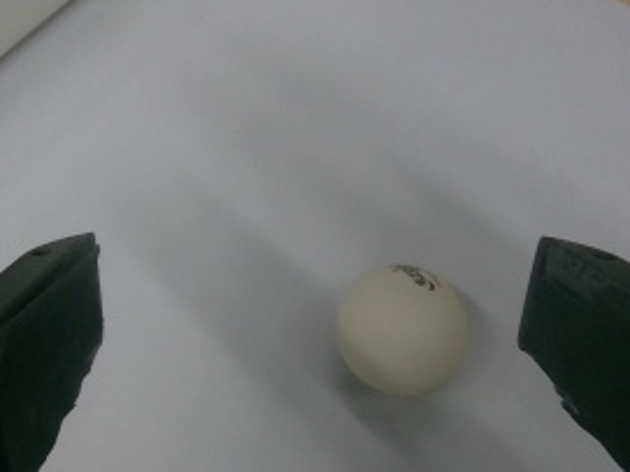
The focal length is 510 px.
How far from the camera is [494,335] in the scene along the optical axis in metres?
0.183

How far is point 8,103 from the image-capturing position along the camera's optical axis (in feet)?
0.739

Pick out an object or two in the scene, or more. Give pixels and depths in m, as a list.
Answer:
- cream ball (403, 329): 0.146 m

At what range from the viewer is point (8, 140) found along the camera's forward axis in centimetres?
21.8

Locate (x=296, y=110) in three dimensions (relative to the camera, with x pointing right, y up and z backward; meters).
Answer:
(-0.008, 0.054, -0.219)

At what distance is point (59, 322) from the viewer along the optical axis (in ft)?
0.231

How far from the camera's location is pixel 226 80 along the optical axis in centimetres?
22.6

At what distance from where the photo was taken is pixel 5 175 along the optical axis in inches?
8.31

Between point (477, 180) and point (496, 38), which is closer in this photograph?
point (477, 180)

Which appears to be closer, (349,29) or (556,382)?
(556,382)

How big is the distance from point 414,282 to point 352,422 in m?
0.055

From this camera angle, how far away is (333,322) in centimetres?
18.5

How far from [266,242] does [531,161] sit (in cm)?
10.9

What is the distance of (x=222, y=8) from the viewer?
24.3 centimetres

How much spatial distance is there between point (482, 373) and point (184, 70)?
17.7 cm

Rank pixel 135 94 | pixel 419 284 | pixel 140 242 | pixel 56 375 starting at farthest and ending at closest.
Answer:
pixel 135 94
pixel 140 242
pixel 419 284
pixel 56 375

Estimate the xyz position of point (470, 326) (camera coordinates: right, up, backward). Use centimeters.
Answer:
(5.4, -3.2, -18.4)

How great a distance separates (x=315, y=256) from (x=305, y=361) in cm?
3.9
